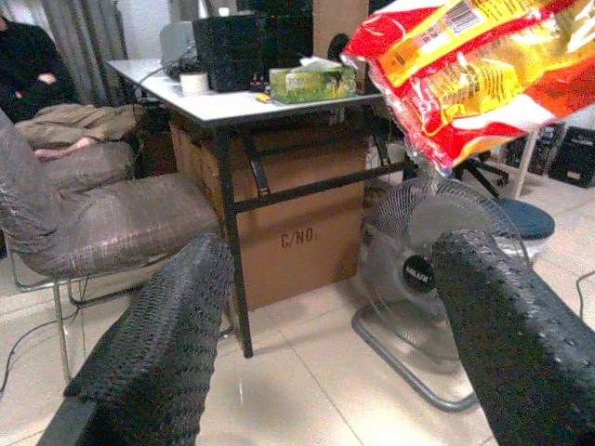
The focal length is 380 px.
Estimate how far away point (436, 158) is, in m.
0.198
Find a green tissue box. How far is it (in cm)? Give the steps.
Location: (292, 87)
Opposite edges: (271, 86), (355, 83)
Span in the image = √((355 − 271)² + (86 − 83)²) = 84 px
Real span ≈ 20.6 cm
Depth = focal length × real span ÷ span in the image = 380 × 20.6 ÷ 84 = 93.2 cm
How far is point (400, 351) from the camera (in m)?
1.206
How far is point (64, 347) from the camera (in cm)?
99.4
